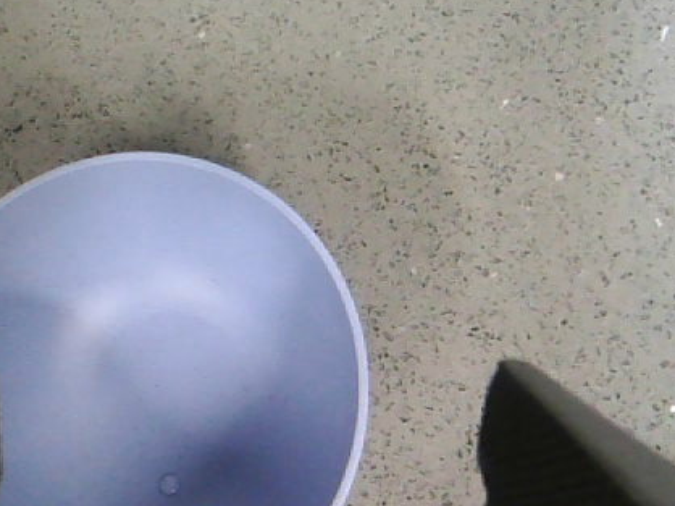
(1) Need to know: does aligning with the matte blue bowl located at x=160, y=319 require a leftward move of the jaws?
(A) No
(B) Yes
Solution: B
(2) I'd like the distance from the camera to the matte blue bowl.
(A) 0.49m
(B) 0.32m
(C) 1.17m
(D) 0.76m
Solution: B
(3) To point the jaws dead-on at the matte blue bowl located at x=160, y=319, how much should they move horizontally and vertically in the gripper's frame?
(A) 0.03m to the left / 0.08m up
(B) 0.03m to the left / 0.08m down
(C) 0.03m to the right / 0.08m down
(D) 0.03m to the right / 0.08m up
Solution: B
